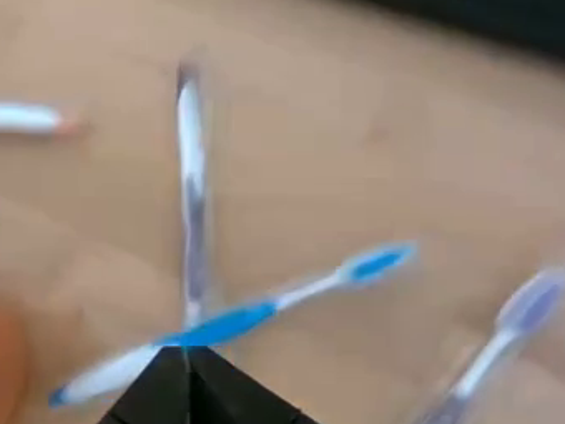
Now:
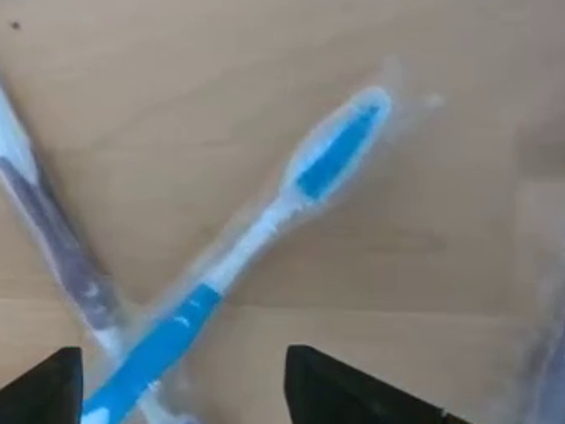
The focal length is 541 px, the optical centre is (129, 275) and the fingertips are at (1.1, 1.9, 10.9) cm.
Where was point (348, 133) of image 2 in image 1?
[386, 258]
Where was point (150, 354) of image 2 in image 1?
[218, 328]
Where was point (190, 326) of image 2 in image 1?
[249, 321]
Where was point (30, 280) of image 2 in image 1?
[159, 253]
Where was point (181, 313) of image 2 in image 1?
[248, 312]
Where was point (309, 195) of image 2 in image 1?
[358, 276]
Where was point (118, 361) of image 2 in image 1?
[196, 323]
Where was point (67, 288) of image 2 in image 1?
[188, 267]
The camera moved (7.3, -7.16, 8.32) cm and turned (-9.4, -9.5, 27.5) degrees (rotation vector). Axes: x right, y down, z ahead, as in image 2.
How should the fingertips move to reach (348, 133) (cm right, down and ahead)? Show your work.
In image 1: (386, 258)
Lens distortion: small
Without the rotation = (386, 258) rotated by (9.4, 9.5, -27.5) degrees = (450, 7)
Disparity in y = 7 - 133 = -126 px
Pixels from centre = 7 - 275 = -268 px
Depth = (focal length × move down - pixels from centre × move ahead) / disparity = (541 × (-7.16) - (-268) × 8.32) / (-126) = (-3873.56 - (-2229.76)) / (-126) = -1643.8 / (-126) = 13.0 cm
Right of the camera = (x - centre x) × depth / focal length = (348 - 129) × 13.0 / 541 = 5.3 cm
Down from the camera = (y - centre y) × depth / focal length = (133 - 275) × 13.0 / 541 = -3.4 cm
From the fingertips = (right, down, depth) - fingertips = (5.3, -3.4, 13.0) - (1.1, 1.9, 10.9) = (4.2, -5.3, 2.1) cm
If I closed now, would that point be between the fingertips? no
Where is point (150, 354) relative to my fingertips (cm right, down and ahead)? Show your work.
In image 1: (218, 328)
Lens distortion: small
Without the rotation = (218, 328) rotated by (9.4, 9.5, -27.5) degrees = (305, 171)
Disparity in y = 171 - 354 = -183 px
Pixels from centre = 171 - 275 = -104 px
Depth = (focal length × move down - pixels from centre × move ahead) / disparity = (541 × (-7.16) - (-104) × 8.32) / (-183) = (-3873.56 - (-865.28)) / (-183) = -3008.28 / (-183) = 16.4 cm
Right of the camera = (x - centre x) × depth / focal length = (150 - 129) × 16.4 / 541 = 0.6 cm
Down from the camera = (y - centre y) × depth / focal length = (354 - 275) × 16.4 / 541 = 2.4 cm
From the fingertips = (right, down, depth) - fingertips = (0.6, 2.4, 16.4) - (1.1, 1.9, 10.9) = (-0.5, 0.5, 5.5) cm
If I closed now, would that point be between the fingertips? no
